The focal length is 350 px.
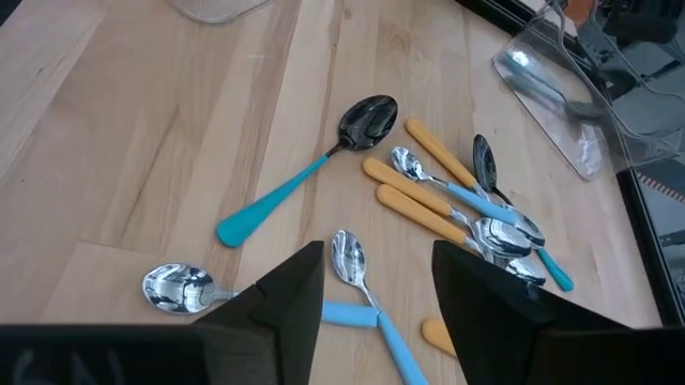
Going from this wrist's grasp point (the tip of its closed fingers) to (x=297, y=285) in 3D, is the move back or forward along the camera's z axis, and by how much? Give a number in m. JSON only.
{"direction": "back", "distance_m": 0.037}

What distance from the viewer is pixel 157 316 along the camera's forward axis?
203 millimetres

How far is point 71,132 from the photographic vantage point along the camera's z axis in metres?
0.220

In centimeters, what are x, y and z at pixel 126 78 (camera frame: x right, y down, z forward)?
(-15.9, -8.5, 25.0)

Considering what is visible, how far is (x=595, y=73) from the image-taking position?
0.623 metres

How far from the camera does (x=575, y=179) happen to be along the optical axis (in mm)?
481

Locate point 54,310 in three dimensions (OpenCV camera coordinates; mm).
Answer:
(-156, 63, 183)

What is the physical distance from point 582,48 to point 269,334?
2.593ft

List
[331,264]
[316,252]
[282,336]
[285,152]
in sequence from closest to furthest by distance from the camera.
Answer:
[282,336]
[316,252]
[331,264]
[285,152]

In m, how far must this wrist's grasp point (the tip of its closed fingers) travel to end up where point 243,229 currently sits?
0.157

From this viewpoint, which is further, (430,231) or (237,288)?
(430,231)

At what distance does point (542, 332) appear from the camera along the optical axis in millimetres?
56

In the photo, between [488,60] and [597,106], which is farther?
[597,106]

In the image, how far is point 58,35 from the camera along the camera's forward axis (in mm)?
240

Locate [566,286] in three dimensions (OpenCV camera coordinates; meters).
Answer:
(0.246, 0.102, 0.377)

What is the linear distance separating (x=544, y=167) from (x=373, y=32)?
284 millimetres

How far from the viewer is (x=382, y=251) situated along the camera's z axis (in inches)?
11.44

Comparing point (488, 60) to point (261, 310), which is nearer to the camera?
point (261, 310)

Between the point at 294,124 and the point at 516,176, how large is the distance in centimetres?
28.2

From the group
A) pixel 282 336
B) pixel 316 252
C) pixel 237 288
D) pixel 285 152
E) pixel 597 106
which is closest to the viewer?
pixel 282 336

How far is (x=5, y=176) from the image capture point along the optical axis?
196 mm

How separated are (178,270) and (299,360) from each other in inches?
6.41

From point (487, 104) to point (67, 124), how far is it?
17.30 inches

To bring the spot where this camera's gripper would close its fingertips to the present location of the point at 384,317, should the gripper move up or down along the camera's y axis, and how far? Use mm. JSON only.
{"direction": "down", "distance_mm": 75}

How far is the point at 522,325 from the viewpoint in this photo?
61 millimetres

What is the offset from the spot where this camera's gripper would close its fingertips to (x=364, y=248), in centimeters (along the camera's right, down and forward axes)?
(0.6, 2.6, 17.5)

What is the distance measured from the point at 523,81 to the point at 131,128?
51.4 centimetres
